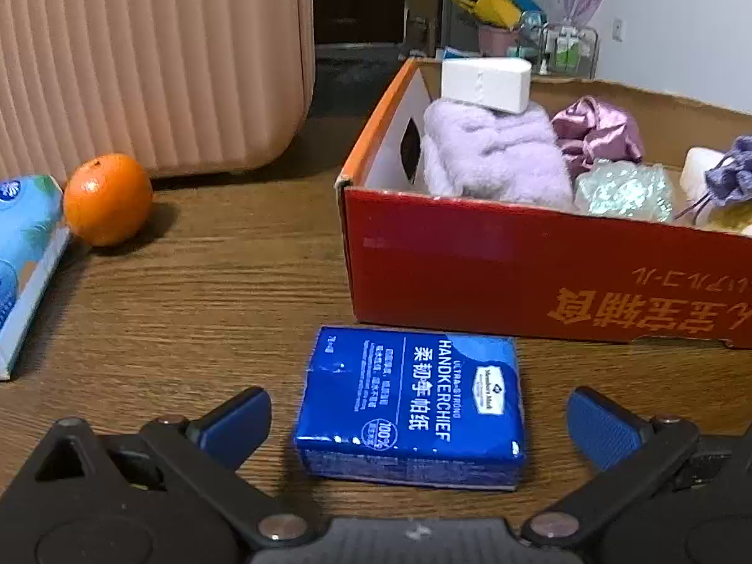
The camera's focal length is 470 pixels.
Query: If the pink satin scrunchie were pushed sideways toward the image's nearest edge, would it go left or right?
Result: Right.
Query: If the image were flipped top to bottom before planning, on which side, left or right, would the pink satin scrunchie appear?
Result: Right.
Query: If the pink ribbed case near (99, 37) gets towed away from the middle of the image, which side goes first, left or right?
Result: Left.
Query: If the blue tissue pack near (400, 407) were put where the pink satin scrunchie is and the pink satin scrunchie where the blue tissue pack is, would the pink satin scrunchie be moving away from the camera?
Result: No.
Query: If a flash went off at the camera, which object would its light reach last, the pink satin scrunchie or the blue tissue pack?
Result: The pink satin scrunchie.
